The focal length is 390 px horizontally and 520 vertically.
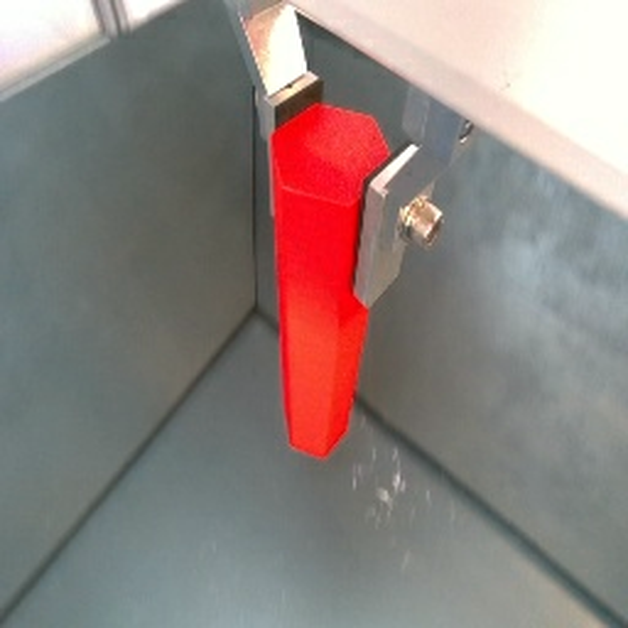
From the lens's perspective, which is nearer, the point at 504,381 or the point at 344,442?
the point at 504,381

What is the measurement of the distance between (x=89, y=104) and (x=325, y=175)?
0.247m

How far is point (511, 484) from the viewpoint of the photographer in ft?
0.941

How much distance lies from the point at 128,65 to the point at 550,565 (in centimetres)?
43.9

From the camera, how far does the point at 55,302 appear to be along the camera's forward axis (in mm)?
276

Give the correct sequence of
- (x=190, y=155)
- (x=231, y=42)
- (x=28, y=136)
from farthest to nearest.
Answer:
(x=231, y=42) > (x=190, y=155) > (x=28, y=136)

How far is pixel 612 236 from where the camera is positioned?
25.8cm

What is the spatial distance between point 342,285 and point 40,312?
23.4 centimetres

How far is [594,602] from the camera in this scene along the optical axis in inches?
10.82

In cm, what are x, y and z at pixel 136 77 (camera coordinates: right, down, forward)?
(-13.9, -14.7, 31.1)

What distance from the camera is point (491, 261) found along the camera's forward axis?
0.289 m

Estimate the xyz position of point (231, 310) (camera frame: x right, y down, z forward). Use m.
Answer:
(-0.071, -0.005, 0.365)

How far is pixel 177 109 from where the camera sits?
0.331 m

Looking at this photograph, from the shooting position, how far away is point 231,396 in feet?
1.129

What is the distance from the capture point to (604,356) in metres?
0.262

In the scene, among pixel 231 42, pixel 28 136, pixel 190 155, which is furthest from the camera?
pixel 231 42

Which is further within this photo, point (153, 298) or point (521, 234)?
point (153, 298)

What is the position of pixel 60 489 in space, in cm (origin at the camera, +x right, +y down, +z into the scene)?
(-18.1, 9.5, 27.9)

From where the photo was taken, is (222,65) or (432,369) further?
(222,65)

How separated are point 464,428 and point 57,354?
309 millimetres

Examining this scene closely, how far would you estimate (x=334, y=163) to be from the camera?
0.138 m

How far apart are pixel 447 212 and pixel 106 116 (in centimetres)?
27.3

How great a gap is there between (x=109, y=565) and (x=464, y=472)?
0.898 feet
